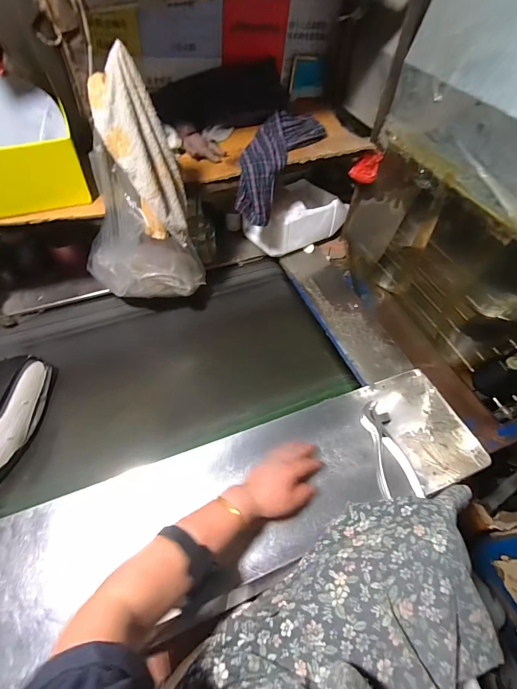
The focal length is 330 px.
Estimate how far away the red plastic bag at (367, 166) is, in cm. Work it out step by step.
Edge pixels: (378, 151), (357, 183)
Physical span ≈ 9.1 cm
Apparent span = √((378 - 357)² + (183 - 151)²) = 38 px
Depth = focal length × physical span / apparent span = 330 × 9.1 / 38 = 79.0 cm
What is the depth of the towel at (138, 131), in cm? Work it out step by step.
Edge pixels: (106, 59), (186, 246)
Physical span ≈ 33.0 cm
Apparent span = √((186 - 106)² + (246 - 59)²) = 203 px
Depth = focal length × physical span / apparent span = 330 × 33.0 / 203 = 53.6 cm
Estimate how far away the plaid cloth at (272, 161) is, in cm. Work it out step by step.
Edge pixels: (310, 115), (242, 217)
Physical span ≈ 27.6 cm
Apparent span = √((310 - 242)² + (217 - 115)²) = 123 px
Depth = focal length × physical span / apparent span = 330 × 27.6 / 123 = 74.0 cm
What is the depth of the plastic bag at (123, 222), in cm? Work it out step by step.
Edge pixels: (90, 153), (205, 284)
Physical span ≈ 34.8 cm
Apparent span = √((205 - 90)² + (284 - 153)²) = 174 px
Depth = focal length × physical span / apparent span = 330 × 34.8 / 174 = 66.0 cm
